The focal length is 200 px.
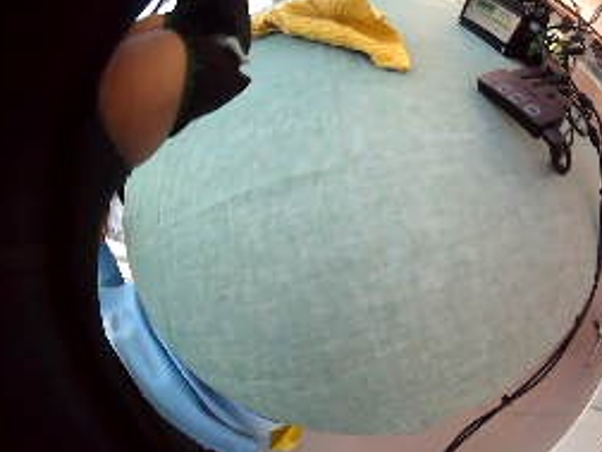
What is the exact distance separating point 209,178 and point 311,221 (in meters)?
0.11

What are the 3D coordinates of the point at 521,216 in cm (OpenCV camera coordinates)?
(15.6, -0.3, 7.6)

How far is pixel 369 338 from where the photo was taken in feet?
0.34

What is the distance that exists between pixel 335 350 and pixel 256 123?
185 mm

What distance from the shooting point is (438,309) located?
0.09 m

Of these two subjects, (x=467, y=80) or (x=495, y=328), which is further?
(x=467, y=80)

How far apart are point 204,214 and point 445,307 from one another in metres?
0.19

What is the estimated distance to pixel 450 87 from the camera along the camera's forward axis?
0.11 meters

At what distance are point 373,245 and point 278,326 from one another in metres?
0.08

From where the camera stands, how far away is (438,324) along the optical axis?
89 mm

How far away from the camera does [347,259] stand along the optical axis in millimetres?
114

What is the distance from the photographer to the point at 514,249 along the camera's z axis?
0.247 feet

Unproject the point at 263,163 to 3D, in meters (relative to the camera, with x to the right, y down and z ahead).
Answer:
(-0.031, -0.046, 0.147)

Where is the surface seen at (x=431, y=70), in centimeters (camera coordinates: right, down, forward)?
(11.5, -16.0, 12.2)

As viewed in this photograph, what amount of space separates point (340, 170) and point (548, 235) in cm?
17.9

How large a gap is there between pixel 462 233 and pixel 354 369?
113mm

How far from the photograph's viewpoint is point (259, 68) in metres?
0.19

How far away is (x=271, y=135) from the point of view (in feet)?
0.50

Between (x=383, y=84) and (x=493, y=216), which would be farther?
(x=383, y=84)

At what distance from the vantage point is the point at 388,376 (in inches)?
3.64
